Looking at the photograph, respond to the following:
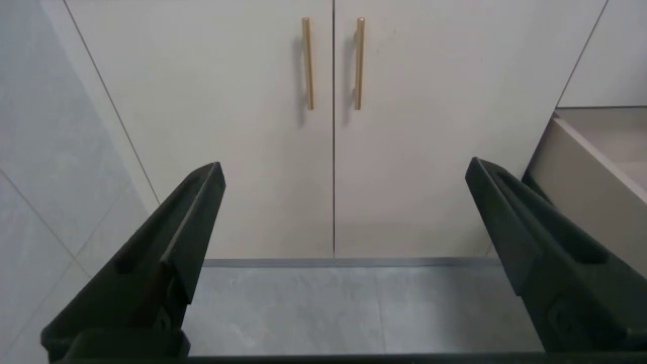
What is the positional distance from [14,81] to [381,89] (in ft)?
1.85

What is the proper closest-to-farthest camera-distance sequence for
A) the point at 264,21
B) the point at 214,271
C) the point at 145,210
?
the point at 264,21 → the point at 145,210 → the point at 214,271

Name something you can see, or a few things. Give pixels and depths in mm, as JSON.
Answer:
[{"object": "cabinet doors", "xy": [334, 131], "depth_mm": 647}]

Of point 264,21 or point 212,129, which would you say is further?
point 212,129

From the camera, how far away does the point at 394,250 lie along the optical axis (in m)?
0.89

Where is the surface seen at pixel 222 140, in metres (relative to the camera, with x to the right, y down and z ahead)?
(-0.200, -0.097, 0.657)

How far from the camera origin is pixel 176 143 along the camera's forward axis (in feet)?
2.16

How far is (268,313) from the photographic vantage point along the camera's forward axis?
2.962 feet

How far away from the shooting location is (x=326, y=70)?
566mm

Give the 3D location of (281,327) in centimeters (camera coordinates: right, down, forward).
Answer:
(-10.9, 37.0, 87.3)

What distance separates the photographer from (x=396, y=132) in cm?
64.7

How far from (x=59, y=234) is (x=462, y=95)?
730mm

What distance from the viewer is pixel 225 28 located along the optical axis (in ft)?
1.71

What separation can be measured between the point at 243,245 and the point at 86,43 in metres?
0.55

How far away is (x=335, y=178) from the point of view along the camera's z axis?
724 millimetres

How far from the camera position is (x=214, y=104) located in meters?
0.61

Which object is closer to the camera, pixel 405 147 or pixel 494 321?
pixel 405 147

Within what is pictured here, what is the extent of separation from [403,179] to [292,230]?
304 millimetres
